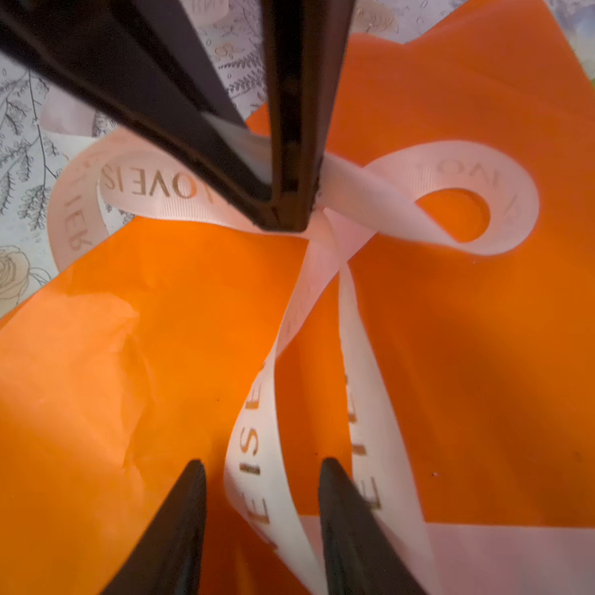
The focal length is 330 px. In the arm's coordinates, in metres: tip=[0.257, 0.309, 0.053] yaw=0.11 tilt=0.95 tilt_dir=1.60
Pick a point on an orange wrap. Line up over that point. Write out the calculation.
Orange wrap: pixel (560, 356)
Going straight down, the gripper lands at: (258, 480)
Offset right in the picture ≈ 0.109 m
Offset up in the picture ≈ 0.035 m
Picture right, in the arm's axes = (cos(yaw), sin(yaw)) = (cos(0.11), sin(0.11)) = (0.994, 0.110)
Picture up, in the arm's axes = (-sin(yaw), cos(yaw)) = (-0.110, 0.994)
Move = offset right × picture right + offset up × picture up = 0.109 × (0.994, 0.110) + 0.035 × (-0.110, 0.994) = (0.104, 0.047) m
Target = tip + move = (0.257, 0.309) + (0.104, 0.047) = (0.361, 0.356) m
Distance to move = √(0.104² + 0.047²) = 0.114 m
Lined up before the move (within 0.02 m)? 0.114 ≥ 0.02, so no
